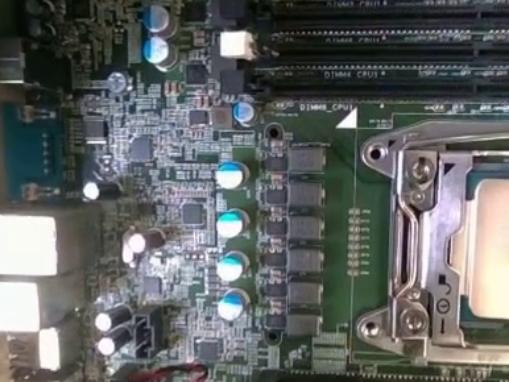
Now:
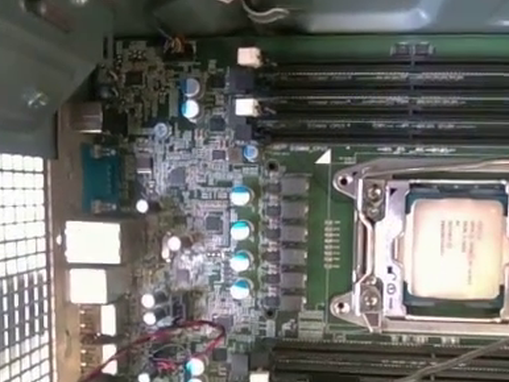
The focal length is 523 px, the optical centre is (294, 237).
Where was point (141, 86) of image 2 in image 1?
[89, 20]
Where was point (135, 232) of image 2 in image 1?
[86, 226]
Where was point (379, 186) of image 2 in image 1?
[427, 160]
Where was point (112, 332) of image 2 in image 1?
[55, 365]
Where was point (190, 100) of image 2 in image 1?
[156, 38]
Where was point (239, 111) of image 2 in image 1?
[225, 51]
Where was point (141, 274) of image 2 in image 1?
[97, 283]
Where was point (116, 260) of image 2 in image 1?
[51, 269]
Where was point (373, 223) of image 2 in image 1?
[419, 213]
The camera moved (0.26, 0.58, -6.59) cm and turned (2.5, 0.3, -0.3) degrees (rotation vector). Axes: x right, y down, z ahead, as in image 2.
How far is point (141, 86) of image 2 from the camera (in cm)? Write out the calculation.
In image 1: (89, 20)
Lens distortion: small
With the camera's turn undone = (89, 20) rotated by (-2.5, -0.3, 0.3) degrees = (90, 45)
Parallax in x = 90 − 141 = -51 px
Pixels from centre = 90 − 294 = -204 px
Depth = (focal length × move right − pixels from centre × move ahead) / parallax = (523 × 0.26 − (-204) × (-6.59)) / (-51) = (135.98 − 1344.36) / (-51) = -1208.38 / (-51) = 23.7 cm
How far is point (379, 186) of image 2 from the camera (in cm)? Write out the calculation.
In image 1: (427, 160)
Lens distortion: small
With the camera's turn undone = (427, 160) rotated by (-2.5, -0.3, 0.3) degrees = (424, 184)
Parallax in x = 424 − 379 = 45 px
Pixels from centre = 424 − 294 = 130 px
Depth = (focal length × move right − pixels from centre × move ahead) / parallax = (523 × 0.26 − 130 × (-6.59)) / 45 = (135.98 − (-856.7)) / 45 = 992.68 / 45 = 22.1 cm
